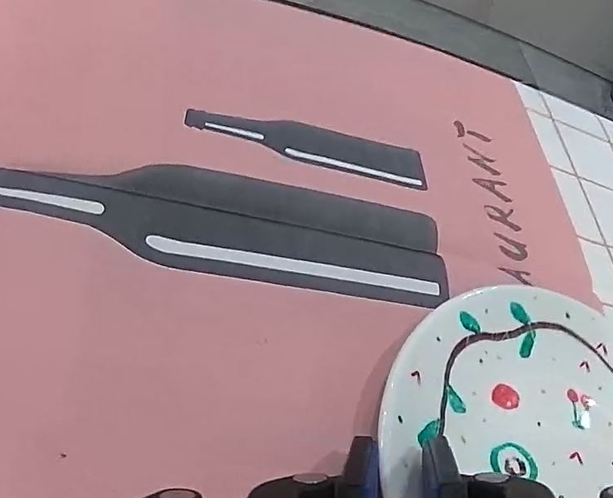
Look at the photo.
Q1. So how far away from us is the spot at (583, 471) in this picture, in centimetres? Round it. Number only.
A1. 18

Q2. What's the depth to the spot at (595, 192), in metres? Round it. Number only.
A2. 0.31

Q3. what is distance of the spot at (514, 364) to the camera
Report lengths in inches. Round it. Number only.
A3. 8

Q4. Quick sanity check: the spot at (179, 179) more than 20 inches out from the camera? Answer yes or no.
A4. No.

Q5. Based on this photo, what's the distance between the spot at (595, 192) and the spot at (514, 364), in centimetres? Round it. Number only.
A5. 15

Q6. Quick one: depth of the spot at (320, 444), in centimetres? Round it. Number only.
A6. 17

